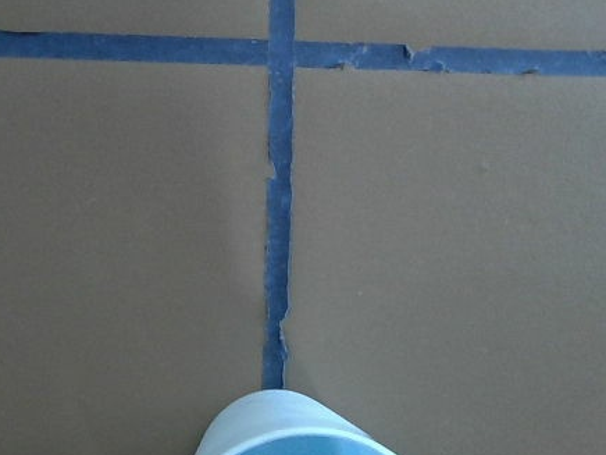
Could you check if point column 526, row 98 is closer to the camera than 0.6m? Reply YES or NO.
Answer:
YES.
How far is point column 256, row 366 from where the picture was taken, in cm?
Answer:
24cm.
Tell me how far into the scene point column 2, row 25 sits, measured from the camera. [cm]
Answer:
23cm.
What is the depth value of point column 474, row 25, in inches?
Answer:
10in.
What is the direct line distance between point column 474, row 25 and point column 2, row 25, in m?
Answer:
0.18m.
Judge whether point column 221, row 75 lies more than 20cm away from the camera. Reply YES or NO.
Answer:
YES.
